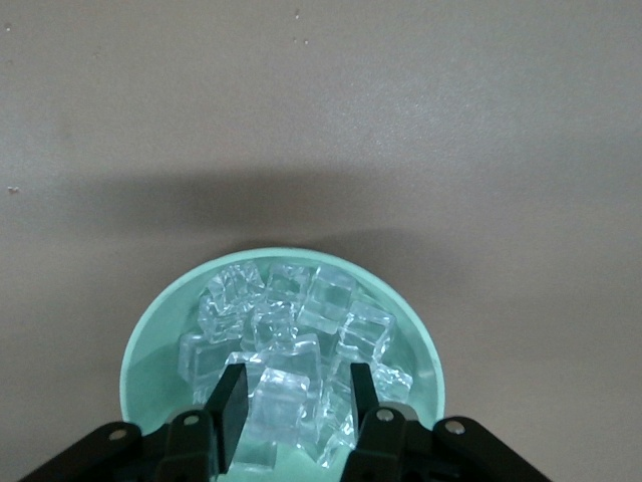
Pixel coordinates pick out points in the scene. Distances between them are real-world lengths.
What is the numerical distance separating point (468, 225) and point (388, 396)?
0.09 m

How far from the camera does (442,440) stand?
103 mm

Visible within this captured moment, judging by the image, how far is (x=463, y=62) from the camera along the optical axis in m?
0.18

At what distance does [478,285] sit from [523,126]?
0.273 feet

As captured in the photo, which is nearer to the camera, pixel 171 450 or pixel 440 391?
pixel 171 450

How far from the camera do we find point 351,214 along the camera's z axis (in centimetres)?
19.8

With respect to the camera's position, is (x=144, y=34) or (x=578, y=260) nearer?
(x=144, y=34)

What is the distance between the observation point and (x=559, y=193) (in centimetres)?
19.6

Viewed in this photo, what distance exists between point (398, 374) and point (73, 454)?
0.13 metres

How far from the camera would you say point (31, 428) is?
22.4 centimetres

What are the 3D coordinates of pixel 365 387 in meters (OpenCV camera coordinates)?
(0.015, 0.050, 0.135)

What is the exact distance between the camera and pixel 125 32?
0.592 feet

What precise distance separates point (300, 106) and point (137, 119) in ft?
0.26

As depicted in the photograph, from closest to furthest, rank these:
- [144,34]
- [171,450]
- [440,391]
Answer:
[171,450] → [440,391] → [144,34]

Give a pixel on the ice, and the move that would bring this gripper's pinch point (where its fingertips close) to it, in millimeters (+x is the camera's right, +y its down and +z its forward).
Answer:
[301, 335], offset (0, -15, 24)

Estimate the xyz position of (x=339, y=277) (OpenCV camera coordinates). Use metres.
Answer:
(0.007, 0.016, 0.179)

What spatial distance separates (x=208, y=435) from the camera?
108 millimetres

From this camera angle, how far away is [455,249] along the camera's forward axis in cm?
20.1
